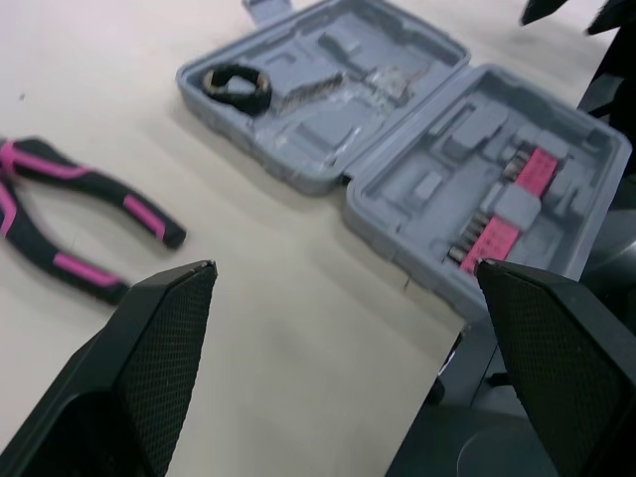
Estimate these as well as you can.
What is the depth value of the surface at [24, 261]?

Close to 6.8 inches.

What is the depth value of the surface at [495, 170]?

Close to 9.8 inches.

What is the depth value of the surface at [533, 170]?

Close to 9.5 inches.

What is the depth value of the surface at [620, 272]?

Close to 13.2 inches.

